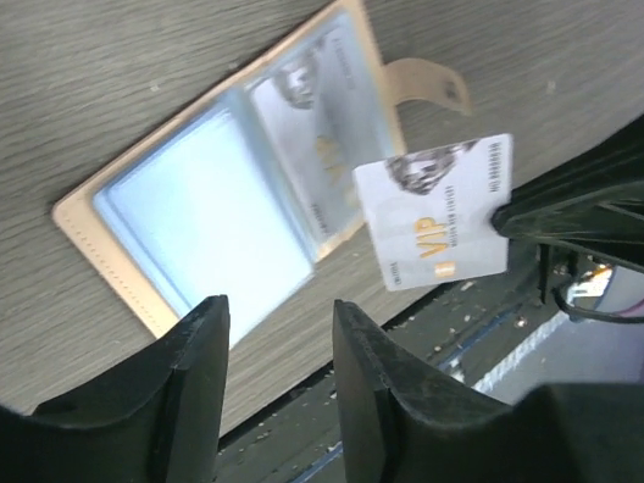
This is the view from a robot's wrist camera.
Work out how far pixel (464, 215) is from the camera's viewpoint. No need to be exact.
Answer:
About 21 centimetres.
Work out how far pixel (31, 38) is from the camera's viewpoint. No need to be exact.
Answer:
About 16 centimetres.
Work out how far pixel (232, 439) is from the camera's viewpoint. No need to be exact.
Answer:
About 27 centimetres.
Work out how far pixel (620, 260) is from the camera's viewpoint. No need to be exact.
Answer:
About 21 centimetres.
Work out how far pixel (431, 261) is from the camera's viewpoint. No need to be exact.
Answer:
About 23 centimetres.
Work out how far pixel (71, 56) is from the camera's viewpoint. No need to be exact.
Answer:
About 17 centimetres.
